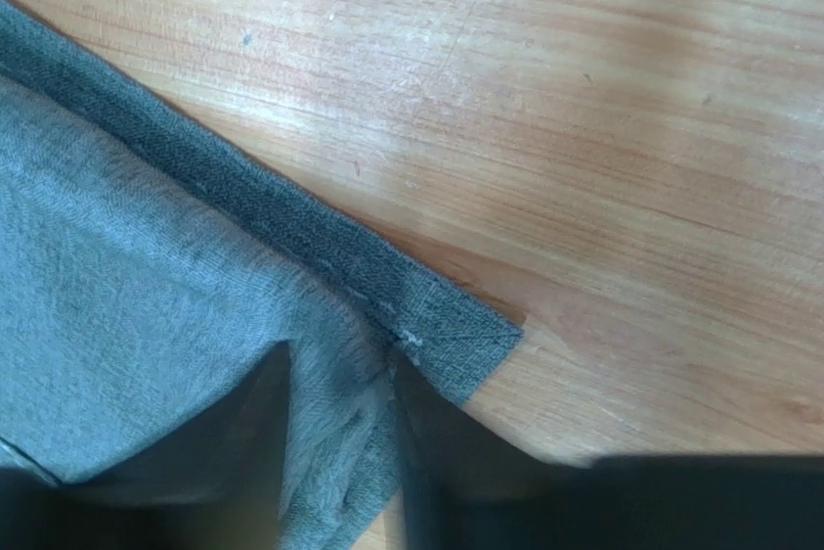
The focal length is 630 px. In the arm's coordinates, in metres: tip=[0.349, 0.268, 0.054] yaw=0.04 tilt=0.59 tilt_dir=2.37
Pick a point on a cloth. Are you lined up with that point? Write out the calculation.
Cloth: at (90, 261)
Going straight down, the gripper lands at: (392, 290)
Gap right in the picture ~ -0.112 m
Gap up in the picture ~ -0.010 m (as if seen from straight overhead; perspective puts the point's pixel above the landing spot)
Picture right, in the arm's axes = (cos(yaw), sin(yaw)) = (cos(0.04), sin(0.04)) = (0.999, 0.040)
Picture up, in the arm's axes = (-sin(yaw), cos(yaw)) = (-0.040, 0.999)
Move = gap right * picture right + gap up * picture up = -0.112 * (0.999, 0.040) + (-0.010) * (-0.040, 0.999) = (-0.111, -0.014) m
Target = tip + move = (0.349, 0.268) + (-0.111, -0.014) = (0.238, 0.254) m
Distance to move = sqrt((-0.111)**2 + (-0.014)**2) = 0.112 m
Lined up (within 0.02 m)? 0.112 >= 0.02, so no
